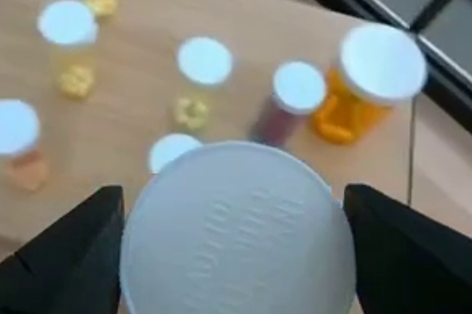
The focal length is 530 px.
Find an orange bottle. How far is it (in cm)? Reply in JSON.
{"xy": [376, 76], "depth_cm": 25.8}
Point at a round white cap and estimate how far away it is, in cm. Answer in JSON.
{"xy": [238, 272], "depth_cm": 9.5}
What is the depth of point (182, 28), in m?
0.34
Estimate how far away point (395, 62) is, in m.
0.26
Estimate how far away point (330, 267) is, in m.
0.10
